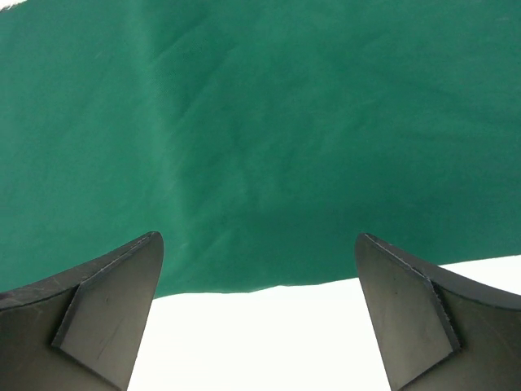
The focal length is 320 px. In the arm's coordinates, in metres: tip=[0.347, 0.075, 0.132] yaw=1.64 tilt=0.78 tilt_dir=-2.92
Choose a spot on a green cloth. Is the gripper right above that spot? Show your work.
Green cloth: pixel (261, 132)
Where the gripper would land: (274, 206)
Gap right in the picture ~ -0.009 m
Gap up in the picture ~ 0.056 m
Picture right, in the arm's axes = (cos(yaw), sin(yaw)) = (cos(1.64), sin(1.64)) = (-0.069, 0.998)
Picture up, in the arm's axes = (-sin(yaw), cos(yaw)) = (-0.998, -0.069)
Move = gap right * picture right + gap up * picture up = -0.009 * (-0.069, 0.998) + 0.056 * (-0.998, -0.069) = (-0.055, -0.013) m
Goal = tip + move = (0.347, 0.075) + (-0.055, -0.013) = (0.292, 0.062) m
Distance to move = sqrt((-0.055)**2 + (-0.013)**2) = 0.057 m
Lined up (within 0.02 m)? 0.057 >= 0.02, so no
